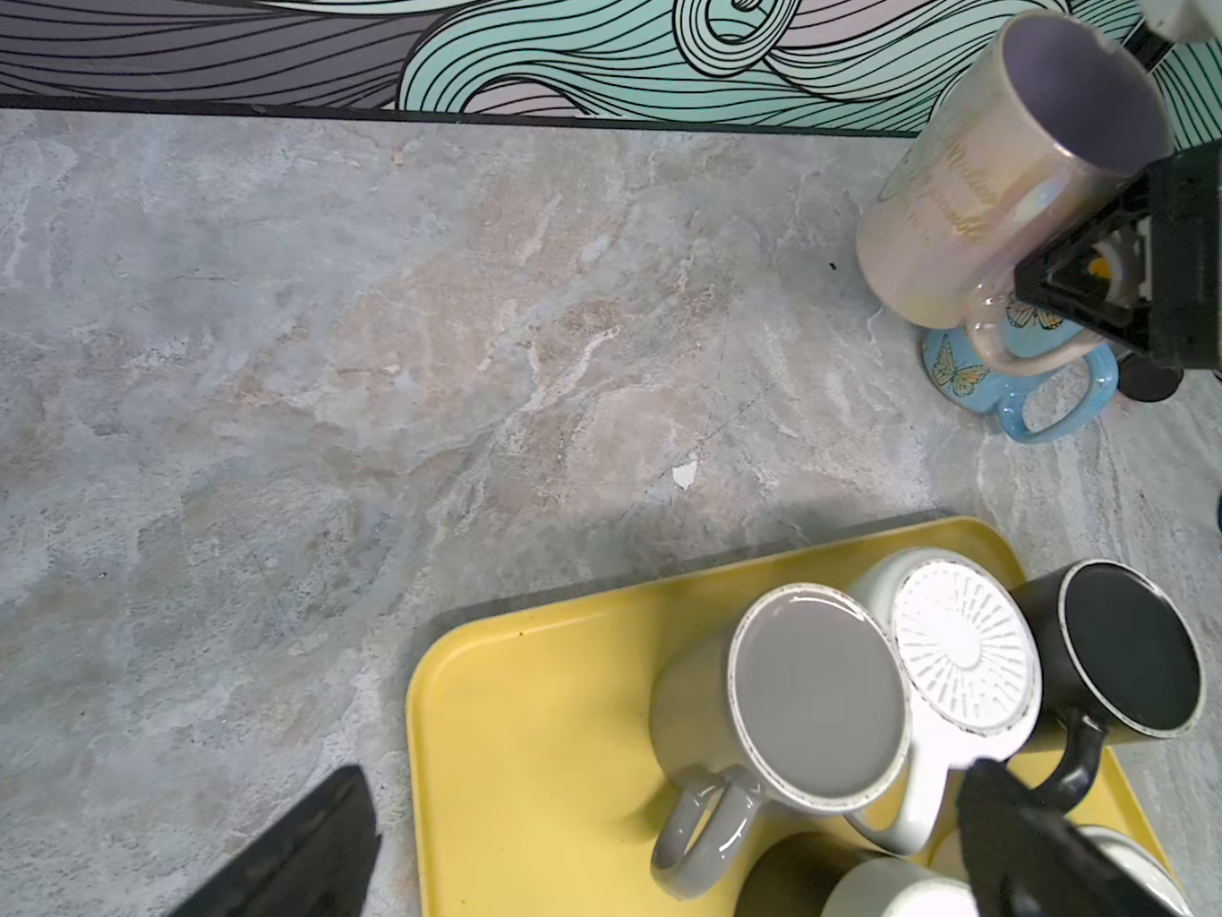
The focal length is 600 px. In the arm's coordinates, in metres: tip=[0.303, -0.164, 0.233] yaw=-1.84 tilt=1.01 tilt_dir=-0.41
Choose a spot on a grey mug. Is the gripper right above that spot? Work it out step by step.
Grey mug: pixel (780, 702)
Spot straight below the gripper: (551, 816)
Error right in the picture ~ 0.072 m
Error up in the picture ~ 0.032 m
Picture right, in the arm's axes = (cos(yaw), sin(yaw)) = (cos(-1.84), sin(-1.84)) = (-0.266, -0.964)
Picture up, in the arm's axes = (-sin(yaw), cos(yaw)) = (0.964, -0.266)
Move = error right * picture right + error up * picture up = 0.072 * (-0.266, -0.964) + 0.032 * (0.964, -0.266) = (0.012, -0.078) m
New position = tip + move = (0.303, -0.164) + (0.012, -0.078) = (0.315, -0.242) m
Distance to move = sqrt(0.012**2 + (-0.078)**2) = 0.079 m
Lined up (within 0.02 m)? 0.079 >= 0.02, so no
